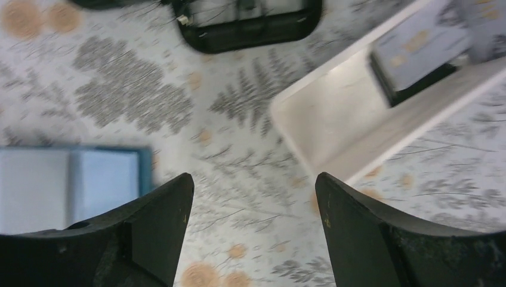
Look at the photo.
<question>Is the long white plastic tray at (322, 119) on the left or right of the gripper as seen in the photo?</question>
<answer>Right.</answer>
